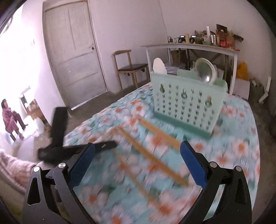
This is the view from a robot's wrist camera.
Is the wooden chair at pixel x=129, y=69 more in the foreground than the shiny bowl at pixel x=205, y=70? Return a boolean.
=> False
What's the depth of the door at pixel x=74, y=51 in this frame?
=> Its depth is about 1.29 meters.
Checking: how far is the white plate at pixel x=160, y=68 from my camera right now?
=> The white plate at pixel x=160, y=68 sits about 0.25 meters away.
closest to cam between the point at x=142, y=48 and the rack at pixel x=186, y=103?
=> The nearer one is the rack at pixel x=186, y=103.
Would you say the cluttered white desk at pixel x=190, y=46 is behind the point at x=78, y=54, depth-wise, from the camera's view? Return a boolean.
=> False
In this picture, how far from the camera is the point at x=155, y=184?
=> Looks like 0.16 meters.
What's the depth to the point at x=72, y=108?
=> The depth is 1.64 meters.
